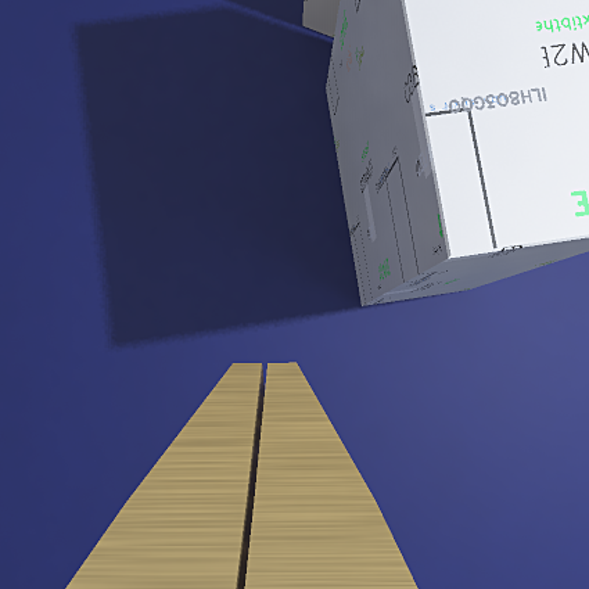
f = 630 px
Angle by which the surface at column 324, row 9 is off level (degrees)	90
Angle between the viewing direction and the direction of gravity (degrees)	5
